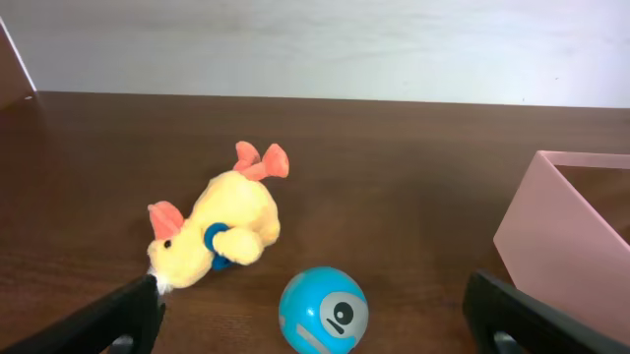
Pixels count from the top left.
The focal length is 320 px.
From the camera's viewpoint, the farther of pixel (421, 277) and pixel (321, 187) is pixel (321, 187).
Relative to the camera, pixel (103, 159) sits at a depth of 41.7 centimetres.
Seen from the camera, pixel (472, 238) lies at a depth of 31.4 centimetres.
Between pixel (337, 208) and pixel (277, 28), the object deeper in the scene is pixel (277, 28).
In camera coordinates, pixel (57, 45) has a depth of 56.9 centimetres.
